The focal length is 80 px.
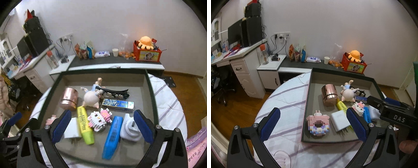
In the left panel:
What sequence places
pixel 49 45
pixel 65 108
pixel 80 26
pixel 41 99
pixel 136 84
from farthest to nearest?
pixel 49 45
pixel 80 26
pixel 41 99
pixel 136 84
pixel 65 108

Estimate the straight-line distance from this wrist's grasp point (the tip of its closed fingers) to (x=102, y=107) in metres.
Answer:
0.082

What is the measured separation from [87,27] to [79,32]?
12.5cm

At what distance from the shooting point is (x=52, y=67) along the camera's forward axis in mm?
967

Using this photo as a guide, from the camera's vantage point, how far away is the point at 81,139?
0.162 metres

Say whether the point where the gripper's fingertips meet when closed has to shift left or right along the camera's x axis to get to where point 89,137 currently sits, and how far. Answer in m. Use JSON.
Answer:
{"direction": "left", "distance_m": 0.030}

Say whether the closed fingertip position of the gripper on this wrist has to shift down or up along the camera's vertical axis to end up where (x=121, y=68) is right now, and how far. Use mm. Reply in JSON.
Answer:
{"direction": "up", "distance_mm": 92}

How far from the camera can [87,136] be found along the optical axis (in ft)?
0.503

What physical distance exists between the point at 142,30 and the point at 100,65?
0.715m

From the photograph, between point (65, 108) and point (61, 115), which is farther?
point (65, 108)

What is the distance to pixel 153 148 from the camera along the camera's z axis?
42mm

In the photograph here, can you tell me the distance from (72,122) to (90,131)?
0.049m

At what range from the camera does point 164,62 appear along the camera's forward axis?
0.988 meters

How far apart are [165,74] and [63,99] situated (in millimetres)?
1637

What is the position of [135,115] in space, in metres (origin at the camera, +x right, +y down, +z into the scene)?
(0.048, 0.039, 0.102)

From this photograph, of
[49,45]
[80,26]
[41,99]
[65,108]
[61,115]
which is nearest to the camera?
[61,115]

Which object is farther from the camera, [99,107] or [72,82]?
[72,82]

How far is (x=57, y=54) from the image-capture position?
104.5 cm

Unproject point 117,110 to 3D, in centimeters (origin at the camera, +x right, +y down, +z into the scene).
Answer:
(4.1, 5.6, 20.0)

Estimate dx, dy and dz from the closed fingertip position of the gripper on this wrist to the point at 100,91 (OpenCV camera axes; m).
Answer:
(-0.005, -0.030, 0.058)

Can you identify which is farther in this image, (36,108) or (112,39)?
(112,39)

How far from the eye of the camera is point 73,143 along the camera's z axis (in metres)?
0.157

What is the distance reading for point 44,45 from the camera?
0.778 m

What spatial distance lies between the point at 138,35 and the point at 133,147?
43.05 inches

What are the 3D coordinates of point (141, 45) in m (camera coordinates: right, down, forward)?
(0.456, -0.491, 0.740)

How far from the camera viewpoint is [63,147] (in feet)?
0.488

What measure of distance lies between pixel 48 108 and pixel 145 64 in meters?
0.947
